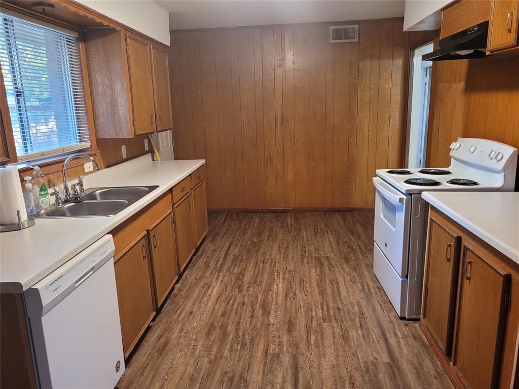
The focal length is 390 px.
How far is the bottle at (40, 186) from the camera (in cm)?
228.3
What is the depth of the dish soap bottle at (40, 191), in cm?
228.3
